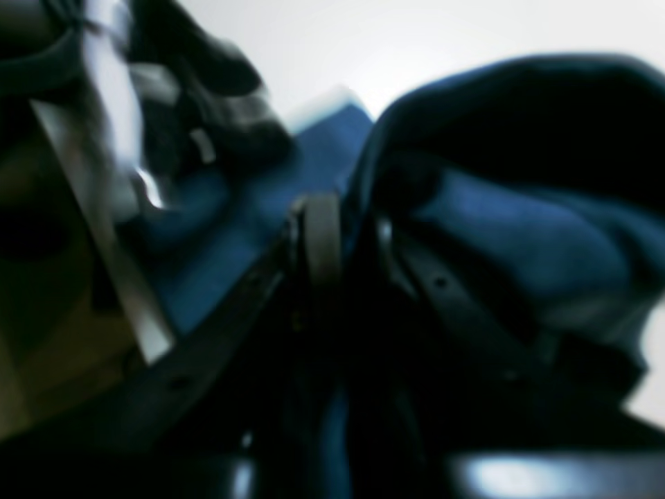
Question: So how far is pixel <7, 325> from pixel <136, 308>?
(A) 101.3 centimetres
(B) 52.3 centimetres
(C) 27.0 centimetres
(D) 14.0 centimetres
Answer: A

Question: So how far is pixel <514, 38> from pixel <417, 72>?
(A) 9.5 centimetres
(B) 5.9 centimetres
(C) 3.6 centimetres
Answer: A

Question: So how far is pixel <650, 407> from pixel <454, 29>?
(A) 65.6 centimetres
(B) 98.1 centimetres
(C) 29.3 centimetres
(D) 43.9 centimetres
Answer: C

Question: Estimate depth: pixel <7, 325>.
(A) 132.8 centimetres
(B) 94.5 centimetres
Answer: B

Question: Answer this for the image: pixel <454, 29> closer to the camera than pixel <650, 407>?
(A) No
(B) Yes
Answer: A

